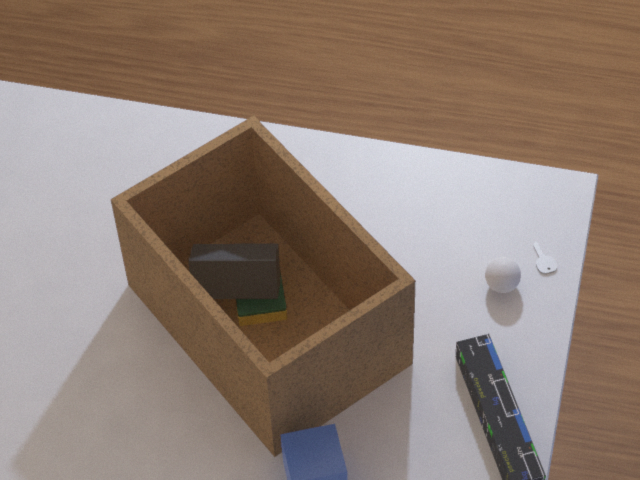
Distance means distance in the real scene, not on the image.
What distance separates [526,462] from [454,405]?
123 millimetres

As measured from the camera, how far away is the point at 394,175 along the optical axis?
2127mm

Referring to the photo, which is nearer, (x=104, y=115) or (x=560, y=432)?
(x=104, y=115)

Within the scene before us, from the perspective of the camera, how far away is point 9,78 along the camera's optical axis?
3.070m

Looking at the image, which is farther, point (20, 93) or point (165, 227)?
point (20, 93)

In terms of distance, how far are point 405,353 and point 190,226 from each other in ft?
0.999

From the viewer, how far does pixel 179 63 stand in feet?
10.107

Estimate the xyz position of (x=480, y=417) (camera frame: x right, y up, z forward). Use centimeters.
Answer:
(18.1, -20.1, 190.4)

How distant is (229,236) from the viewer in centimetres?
207.4

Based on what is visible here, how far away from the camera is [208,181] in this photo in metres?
1.977

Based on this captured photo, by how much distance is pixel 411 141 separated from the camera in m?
2.956

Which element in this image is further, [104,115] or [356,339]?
[104,115]

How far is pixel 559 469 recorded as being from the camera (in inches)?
100.98

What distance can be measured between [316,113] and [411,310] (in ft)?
3.870

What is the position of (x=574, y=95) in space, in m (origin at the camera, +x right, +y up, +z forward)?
(0.455, 0.258, 3.009)

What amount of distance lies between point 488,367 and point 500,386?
0.028m

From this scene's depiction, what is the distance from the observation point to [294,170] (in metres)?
1.919
